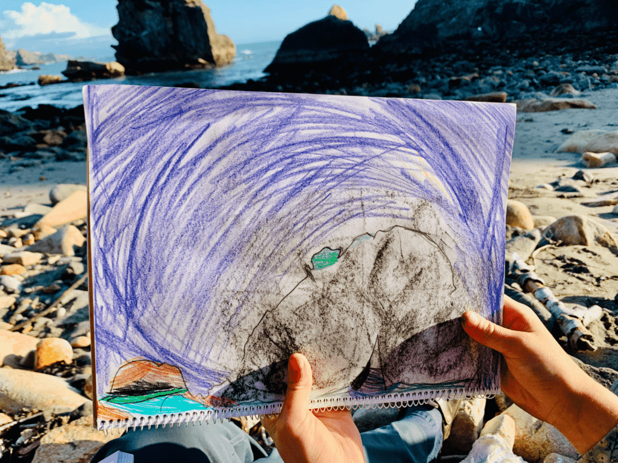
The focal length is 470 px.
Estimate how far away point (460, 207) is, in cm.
42.8
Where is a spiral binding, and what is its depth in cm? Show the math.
Location: (276, 409)
Endpoints: (97, 424), (498, 390)
Span in the image = sqrt((498 - 97)^2 + (424 - 390)^2) = 402 px
Actual span ≈ 35.3 cm
Depth = focal length * actual span / span in the image = 470 * 35.3 / 402 = 41.3 cm
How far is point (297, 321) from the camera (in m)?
0.408
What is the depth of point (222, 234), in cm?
39.9
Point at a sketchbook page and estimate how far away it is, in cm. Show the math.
Location: (291, 249)
Endpoints: (90, 264), (501, 230)
Span in the image = sqrt((501 - 90)^2 + (264 - 230)^2) = 412 px
Actual span ≈ 35.8 cm
Depth = focal length * actual span / span in the image = 470 * 35.8 / 412 = 40.8 cm
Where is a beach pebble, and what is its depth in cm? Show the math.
Location: (60, 242)
Endpoints: (28, 250), (82, 236)
Span in the image = sqrt((82 - 28)^2 + (250 - 236)^2) = 56 px
Actual span ≈ 11.9 cm
Depth = focal length * actual span / span in the image = 470 * 11.9 / 56 = 99.9 cm
